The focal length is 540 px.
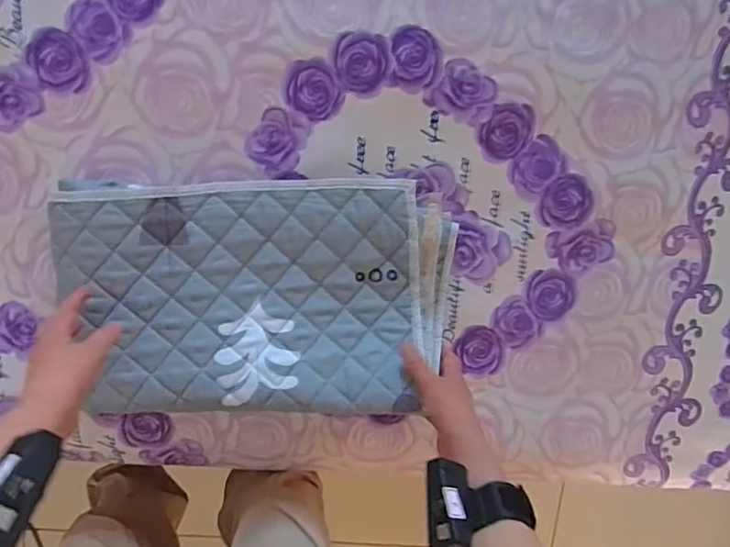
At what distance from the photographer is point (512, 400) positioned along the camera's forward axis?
0.72 m

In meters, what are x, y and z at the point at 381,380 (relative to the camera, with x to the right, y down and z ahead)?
(0.018, 0.118, 0.600)

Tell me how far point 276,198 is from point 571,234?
14.05 inches

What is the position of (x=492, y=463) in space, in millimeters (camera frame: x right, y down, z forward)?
(114, 171, 489)

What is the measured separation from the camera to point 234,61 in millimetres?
599

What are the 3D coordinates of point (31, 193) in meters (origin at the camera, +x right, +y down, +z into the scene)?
(-0.382, -0.092, 0.624)

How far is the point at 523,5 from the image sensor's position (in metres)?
0.60

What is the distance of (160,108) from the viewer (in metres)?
0.61

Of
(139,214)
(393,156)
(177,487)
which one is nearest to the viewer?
(139,214)

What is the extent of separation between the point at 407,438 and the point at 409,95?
41.9 centimetres

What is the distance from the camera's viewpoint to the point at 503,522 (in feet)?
1.44

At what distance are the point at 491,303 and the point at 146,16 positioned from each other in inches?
20.17

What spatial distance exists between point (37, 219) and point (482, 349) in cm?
55.6

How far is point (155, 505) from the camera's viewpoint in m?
0.86

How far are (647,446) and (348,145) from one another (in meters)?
0.57

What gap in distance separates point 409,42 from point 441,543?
495mm

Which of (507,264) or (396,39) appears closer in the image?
(396,39)

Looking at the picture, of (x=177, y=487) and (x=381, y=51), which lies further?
(x=177, y=487)

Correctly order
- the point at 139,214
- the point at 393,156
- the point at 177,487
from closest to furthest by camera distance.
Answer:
the point at 139,214
the point at 393,156
the point at 177,487

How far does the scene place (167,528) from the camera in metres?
0.84

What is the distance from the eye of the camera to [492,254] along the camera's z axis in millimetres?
668

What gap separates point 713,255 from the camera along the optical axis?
68.3 centimetres
